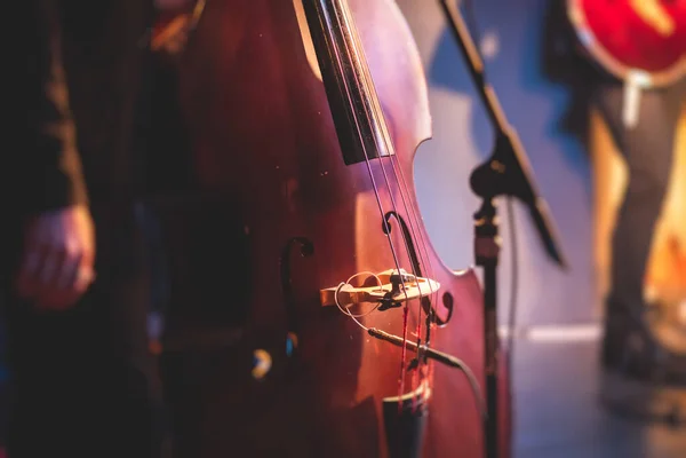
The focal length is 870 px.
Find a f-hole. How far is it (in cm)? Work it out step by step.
Location: (287, 277)
Edges: (288, 330), (296, 237)
Size in pixels = √((296 - 288)² + (330 - 237)²) = 93 px
Physical size ≈ 12.5 cm
Distance from the camera = focal length × physical size / size in pixels = 870 × 12.5 / 93 = 116.9 cm
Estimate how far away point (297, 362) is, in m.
1.173
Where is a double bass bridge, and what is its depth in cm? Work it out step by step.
Location: (380, 291)
Edges: (320, 297), (439, 283)
Size in pixels = √((439 - 320)² + (297 - 283)²) = 120 px
Physical size ≈ 15.1 cm
Distance from the camera = focal length × physical size / size in pixels = 870 × 15.1 / 120 = 109.5 cm
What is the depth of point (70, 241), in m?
1.319
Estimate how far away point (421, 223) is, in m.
1.143
